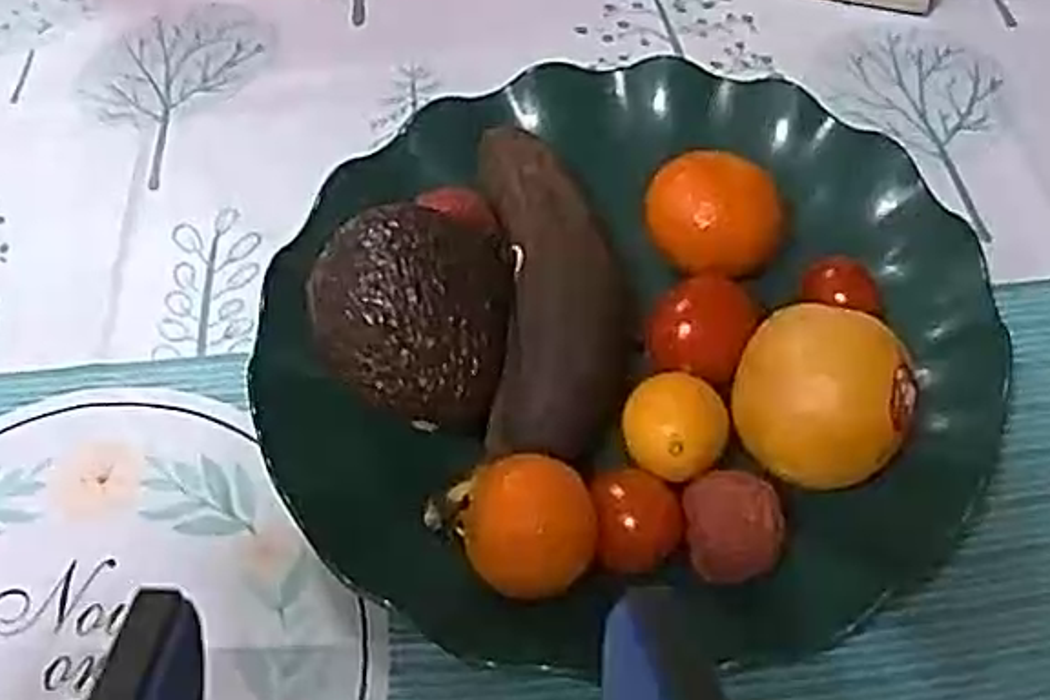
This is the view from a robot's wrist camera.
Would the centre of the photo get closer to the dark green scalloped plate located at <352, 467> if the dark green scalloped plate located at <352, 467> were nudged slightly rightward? yes
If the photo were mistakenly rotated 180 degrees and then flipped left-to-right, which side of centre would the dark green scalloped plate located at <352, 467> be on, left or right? left
